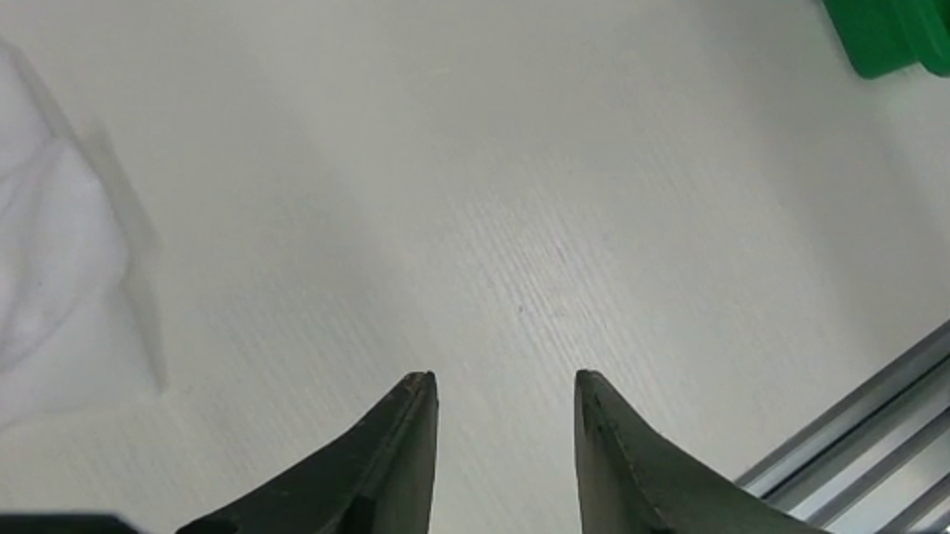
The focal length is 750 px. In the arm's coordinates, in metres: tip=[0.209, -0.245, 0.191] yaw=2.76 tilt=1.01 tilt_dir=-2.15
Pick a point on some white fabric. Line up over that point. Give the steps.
White fabric: pixel (6, 323)
Going straight down, the gripper lands at: (384, 383)
Gap right in the image: about -0.132 m
Gap up in the image: about 0.020 m
Image right, in the arm's axes = (cos(yaw), sin(yaw)) = (cos(2.76), sin(2.76)) = (-0.928, 0.372)
Image up, in the arm's axes = (-sin(yaw), cos(yaw)) = (-0.372, -0.928)
Move = gap right * image right + gap up * image up = -0.132 * (-0.928, 0.372) + 0.020 * (-0.372, -0.928) = (0.115, -0.068) m
Goal = tip + move = (0.209, -0.245) + (0.115, -0.068) = (0.324, -0.313) m
Length of the move = sqrt(0.115^2 + (-0.068)^2) = 0.134 m
Already lined up (within 0.02 m)? 0.134 >= 0.02, so no
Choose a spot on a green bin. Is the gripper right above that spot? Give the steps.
Green bin: pixel (901, 12)
Going straight down, the gripper lands at: (384, 383)
Gap right in the image: about 0.230 m
Gap up in the image: about 0.172 m
Image right, in the arm's axes = (cos(yaw), sin(yaw)) = (cos(2.76), sin(2.76)) = (-0.928, 0.372)
Image up, in the arm's axes = (-sin(yaw), cos(yaw)) = (-0.372, -0.928)
Move = gap right * image right + gap up * image up = 0.230 * (-0.928, 0.372) + 0.172 * (-0.372, -0.928) = (-0.277, -0.074) m
Goal = tip + move = (0.209, -0.245) + (-0.277, -0.074) = (-0.068, -0.319) m
Length of the move = sqrt((-0.277)^2 + (-0.074)^2) = 0.287 m
Lined up (within 0.02 m)? 0.287 >= 0.02, so no
